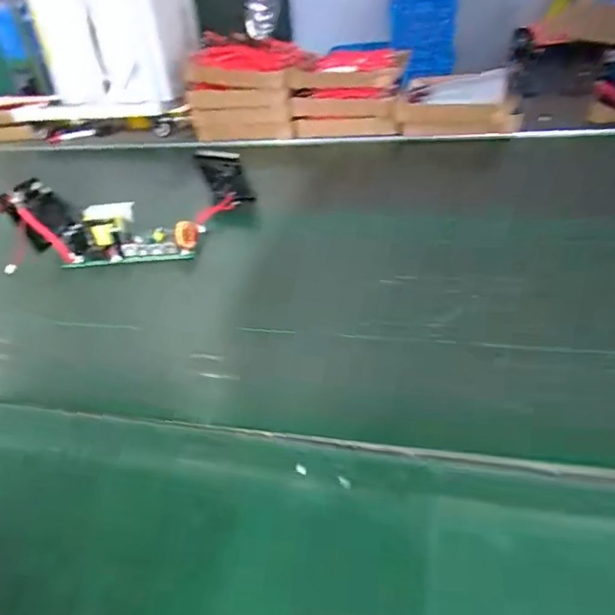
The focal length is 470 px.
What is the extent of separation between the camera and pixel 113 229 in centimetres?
67.1

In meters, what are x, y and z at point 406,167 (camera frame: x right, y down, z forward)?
(0.221, -0.315, 1.058)

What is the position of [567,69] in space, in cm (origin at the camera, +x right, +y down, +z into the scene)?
(74.8, -68.7, 135.6)

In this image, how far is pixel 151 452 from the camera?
37.2 cm

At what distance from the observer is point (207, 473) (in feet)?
1.143

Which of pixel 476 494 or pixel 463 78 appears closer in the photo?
pixel 476 494

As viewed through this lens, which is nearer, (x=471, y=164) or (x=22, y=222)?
(x=22, y=222)

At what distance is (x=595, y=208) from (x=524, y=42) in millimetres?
723

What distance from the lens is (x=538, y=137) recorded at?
3.060ft

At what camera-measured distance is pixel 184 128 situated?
113.1 centimetres

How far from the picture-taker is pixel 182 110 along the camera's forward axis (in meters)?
1.113

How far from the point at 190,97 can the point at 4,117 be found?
59.3 centimetres

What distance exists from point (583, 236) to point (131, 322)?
1.744 meters

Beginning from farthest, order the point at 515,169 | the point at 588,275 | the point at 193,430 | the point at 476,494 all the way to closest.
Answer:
the point at 588,275 → the point at 515,169 → the point at 193,430 → the point at 476,494

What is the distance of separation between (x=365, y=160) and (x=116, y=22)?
27.23 inches

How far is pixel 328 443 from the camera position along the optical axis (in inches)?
14.48

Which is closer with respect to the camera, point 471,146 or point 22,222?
point 22,222

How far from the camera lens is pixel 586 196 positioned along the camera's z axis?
1.029m

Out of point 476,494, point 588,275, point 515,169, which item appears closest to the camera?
point 476,494

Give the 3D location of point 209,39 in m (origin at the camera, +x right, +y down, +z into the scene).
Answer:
(-0.227, -0.622, 1.093)

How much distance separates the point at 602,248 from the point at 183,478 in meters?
1.121

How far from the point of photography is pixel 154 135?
3.866ft

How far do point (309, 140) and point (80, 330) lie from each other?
4.854 ft
